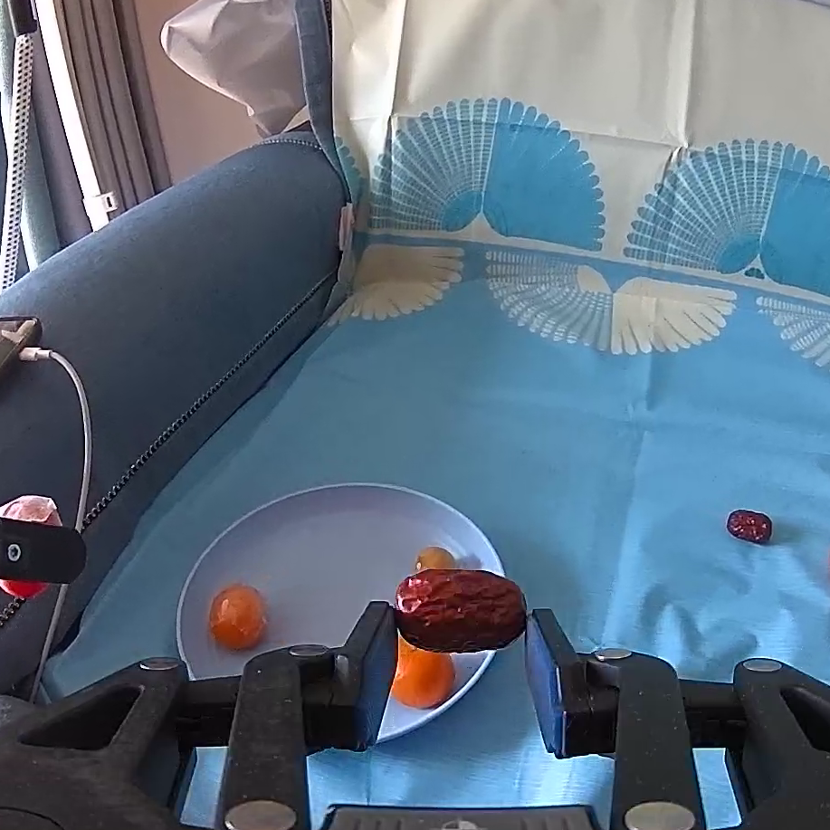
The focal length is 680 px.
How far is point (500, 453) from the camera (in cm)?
52.8
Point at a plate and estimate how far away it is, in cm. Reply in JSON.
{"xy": [329, 549], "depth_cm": 44.3}
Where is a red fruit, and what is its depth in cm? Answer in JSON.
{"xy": [747, 525], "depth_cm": 43.5}
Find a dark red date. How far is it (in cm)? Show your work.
Pixel: (450, 610)
Edges: (460, 569), (460, 652)
Size in the image = 652 - 569 = 83 px
Physical size ≈ 1.8 cm
Depth = focal length × physical size / size in the image = 680 × 1.8 / 83 = 14.7 cm
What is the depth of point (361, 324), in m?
0.69
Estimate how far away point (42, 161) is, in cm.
81.4
